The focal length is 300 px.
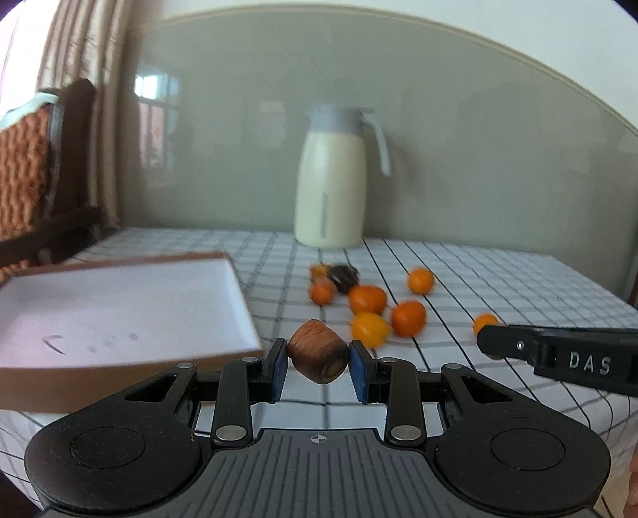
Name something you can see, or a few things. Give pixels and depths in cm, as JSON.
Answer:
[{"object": "shallow white box", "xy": [120, 311], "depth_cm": 28.0}, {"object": "dark fruit", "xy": [345, 275], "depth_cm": 37.1}, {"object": "cream thermos jug", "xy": [331, 179], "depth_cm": 50.0}]

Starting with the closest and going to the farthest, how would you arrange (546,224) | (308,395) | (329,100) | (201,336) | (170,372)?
1. (170,372)
2. (308,395)
3. (201,336)
4. (329,100)
5. (546,224)

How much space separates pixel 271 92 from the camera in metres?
0.562

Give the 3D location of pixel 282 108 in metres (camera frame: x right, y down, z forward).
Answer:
(-0.081, -0.365, 0.575)

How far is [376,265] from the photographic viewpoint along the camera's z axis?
1.627ft

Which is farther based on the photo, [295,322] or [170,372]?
[295,322]

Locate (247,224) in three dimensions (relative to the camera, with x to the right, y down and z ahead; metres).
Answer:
(-0.164, -0.116, 0.665)

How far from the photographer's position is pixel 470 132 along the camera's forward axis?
0.586 metres

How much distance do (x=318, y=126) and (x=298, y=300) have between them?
1.061 feet

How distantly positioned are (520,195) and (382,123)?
0.413 metres

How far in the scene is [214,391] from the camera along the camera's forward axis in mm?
92

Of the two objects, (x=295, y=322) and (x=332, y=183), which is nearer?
(x=295, y=322)

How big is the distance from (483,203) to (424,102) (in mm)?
285

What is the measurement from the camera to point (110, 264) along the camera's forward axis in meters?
0.304

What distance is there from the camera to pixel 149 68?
517 mm

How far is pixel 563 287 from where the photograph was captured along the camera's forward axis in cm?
44.7

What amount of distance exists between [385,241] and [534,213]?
45.5cm

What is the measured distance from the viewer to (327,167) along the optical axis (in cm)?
49.5
